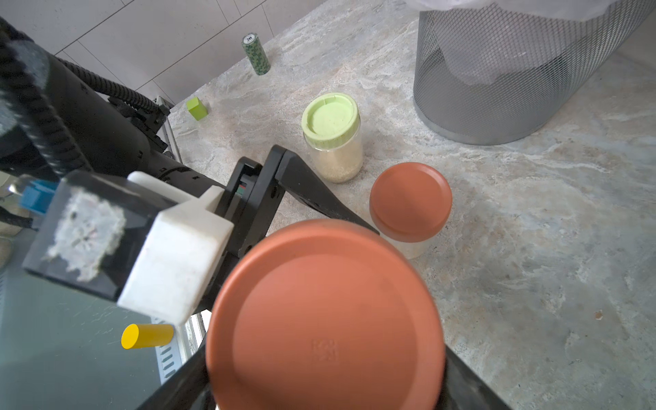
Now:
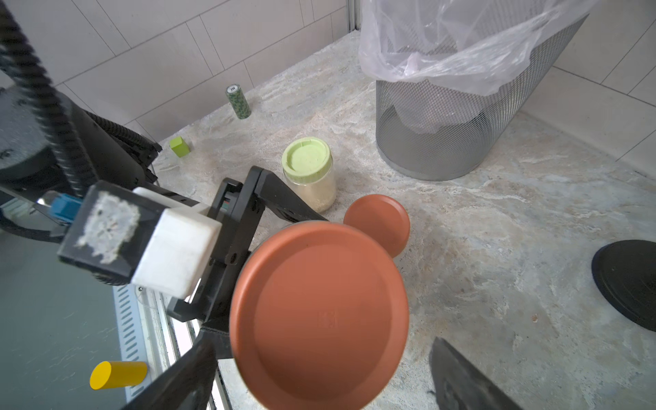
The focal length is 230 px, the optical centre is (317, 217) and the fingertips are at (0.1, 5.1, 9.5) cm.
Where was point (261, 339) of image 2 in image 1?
[242, 370]
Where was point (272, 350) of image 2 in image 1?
[255, 382]
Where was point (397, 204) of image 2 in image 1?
[437, 173]
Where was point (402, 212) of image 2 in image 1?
[443, 183]
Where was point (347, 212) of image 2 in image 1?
[375, 183]
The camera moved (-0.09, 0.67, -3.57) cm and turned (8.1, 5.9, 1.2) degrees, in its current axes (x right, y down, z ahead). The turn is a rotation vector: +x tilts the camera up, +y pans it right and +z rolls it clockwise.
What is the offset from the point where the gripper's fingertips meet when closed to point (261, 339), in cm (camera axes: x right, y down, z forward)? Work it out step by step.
In image 1: (242, 370)
Lens distortion: small
Corrected for the turn = (242, 370) rotated by (-8.1, -5.9, -1.2) degrees = (208, 433)
Disparity in y = 433 - 339 = 94 px
Pixels from centre = 433 - 217 = 216 px
Depth = (focal length · move down - pixels from centre · move ahead) / disparity = (230 · 0.67 - 216 · (-3.57)) / 94 = (154.1 - (-771.12)) / 94 = 925.22 / 94 = 9.8 cm
Right of the camera ≈ -2.4 cm
Down from the camera ≈ 4.9 cm
From the fingertips = (right, down, depth) - fingertips = (-2.4, 4.9, 9.8) - (0.1, 5.1, 9.5) = (-2.5, -0.2, 0.3) cm
Is that point where the fingertips would close? maybe
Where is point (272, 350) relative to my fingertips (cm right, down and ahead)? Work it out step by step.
In image 1: (255, 382)
Lens distortion: small
Corrected for the turn = (255, 382) rotated by (-8.1, -5.9, -1.2) degrees = (223, 447)
Disparity in y = 447 - 350 = 97 px
Pixels from centre = 447 - 217 = 230 px
Depth = (focal length · move down - pixels from centre · move ahead) / disparity = (230 · 0.67 - 230 · (-3.57)) / 97 = (154.1 - (-821.1)) / 97 = 975.2 / 97 = 10.1 cm
Right of the camera ≈ -2.0 cm
Down from the camera ≈ 5.4 cm
From the fingertips = (right, down, depth) - fingertips = (-2.0, 5.4, 10.1) - (0.1, 5.1, 9.5) = (-2.1, 0.3, 0.6) cm
Is that point where the fingertips would close? maybe
